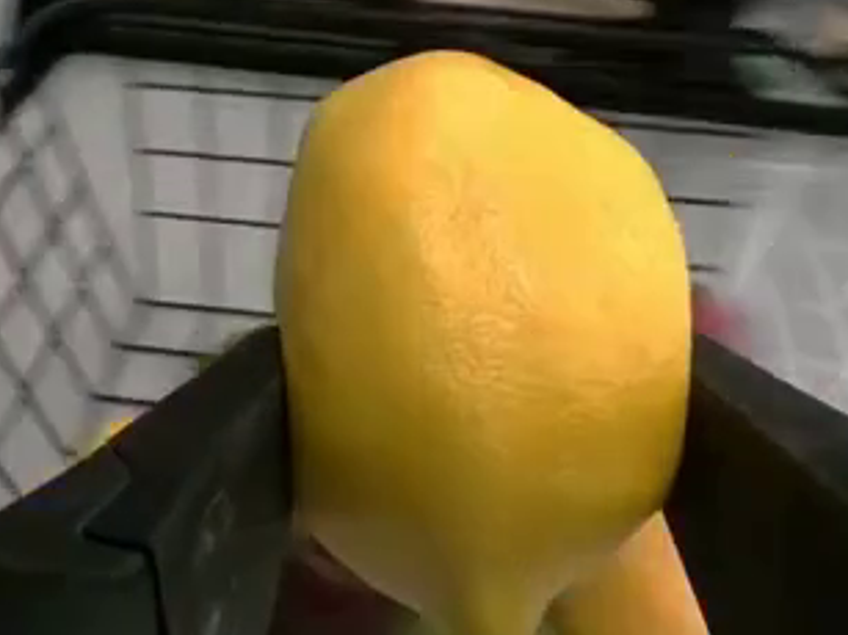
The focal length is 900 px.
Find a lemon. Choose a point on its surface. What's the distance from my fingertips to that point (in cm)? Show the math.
Where the fingertips would meet: pixel (473, 370), depth: about 10.9 cm
Lemon: pixel (482, 269), depth: about 8.5 cm
Ahead = object depth - fingertip depth = 8.5 - 10.9 = -2.4 cm
Right of the fingertips: about -0.2 cm
Down from the fingertips: about -1.4 cm
Total distance = sqrt(ahead^2 + right^2 + down^2) = sqrt((-2.4)^2 + (-0.2)^2 + (-1.4)^2) = 2.8 cm
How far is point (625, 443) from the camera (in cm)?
8.5
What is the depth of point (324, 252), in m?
0.09
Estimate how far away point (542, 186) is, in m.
0.09
